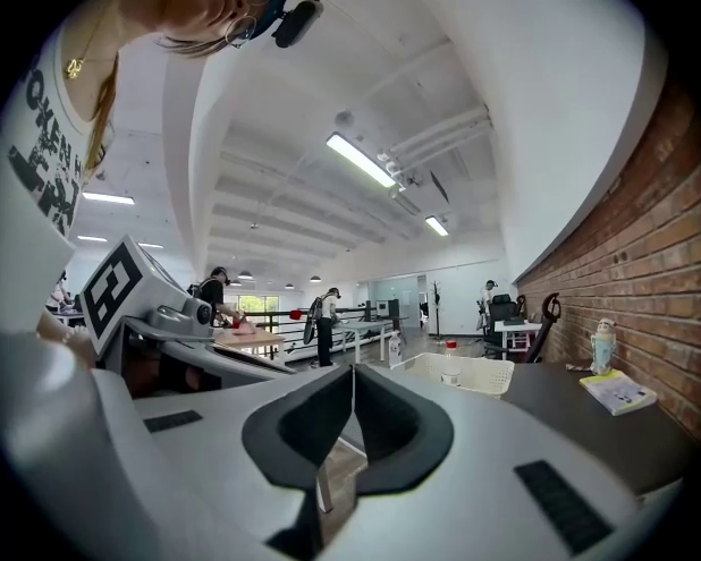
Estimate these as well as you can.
* **closer: the spot at pixel x=357, y=204 or the spot at pixel x=277, y=260:** the spot at pixel x=357, y=204
* **estimated depth of the spot at pixel x=504, y=287:** 3.72 m
* **more distant of the spot at pixel x=288, y=178 / the spot at pixel x=238, y=256:** the spot at pixel x=238, y=256
* **which nearer the spot at pixel x=311, y=198 vs the spot at pixel x=256, y=337:** the spot at pixel x=256, y=337
* **distance between the spot at pixel x=238, y=256 and the spot at pixel x=311, y=198:** 3.94 m
